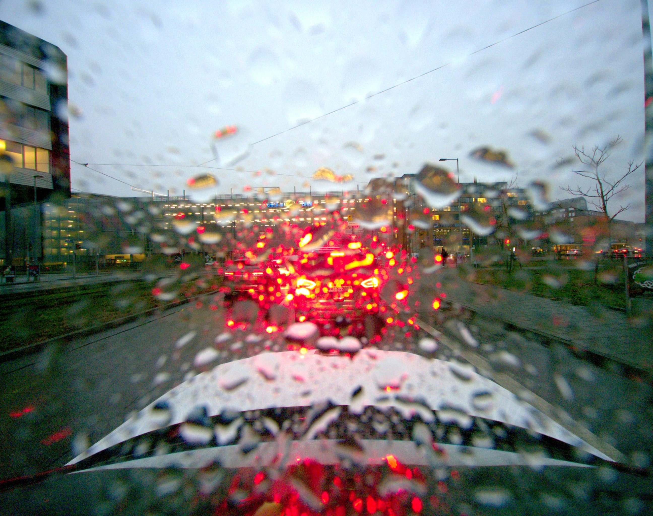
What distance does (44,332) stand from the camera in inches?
192

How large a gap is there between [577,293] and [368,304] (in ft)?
23.3

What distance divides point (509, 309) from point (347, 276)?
4572 millimetres

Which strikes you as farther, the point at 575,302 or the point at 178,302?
the point at 178,302

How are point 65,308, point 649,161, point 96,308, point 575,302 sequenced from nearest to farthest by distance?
point 649,161, point 575,302, point 96,308, point 65,308

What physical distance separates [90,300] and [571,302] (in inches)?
607

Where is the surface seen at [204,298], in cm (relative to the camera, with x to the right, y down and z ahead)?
(-497, 164, 960)

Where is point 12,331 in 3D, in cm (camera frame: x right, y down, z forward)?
(-641, 149, 492)

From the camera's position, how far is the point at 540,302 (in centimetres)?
667

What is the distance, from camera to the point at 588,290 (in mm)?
7949

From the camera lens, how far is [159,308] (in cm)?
729

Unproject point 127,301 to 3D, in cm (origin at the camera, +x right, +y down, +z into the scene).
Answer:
(-736, 160, 882)

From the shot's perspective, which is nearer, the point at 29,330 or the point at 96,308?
the point at 29,330

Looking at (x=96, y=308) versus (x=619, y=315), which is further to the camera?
(x=96, y=308)

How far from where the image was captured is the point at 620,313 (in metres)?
5.36

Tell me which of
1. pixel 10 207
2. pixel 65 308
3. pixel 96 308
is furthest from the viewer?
pixel 10 207

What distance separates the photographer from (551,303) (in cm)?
650

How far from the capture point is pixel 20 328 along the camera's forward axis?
514 centimetres

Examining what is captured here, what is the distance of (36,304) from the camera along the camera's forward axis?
8.73 m

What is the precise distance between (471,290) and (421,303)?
2.72m

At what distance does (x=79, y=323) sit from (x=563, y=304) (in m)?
11.9

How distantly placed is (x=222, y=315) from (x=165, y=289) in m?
4.82

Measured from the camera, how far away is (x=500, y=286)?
948 centimetres
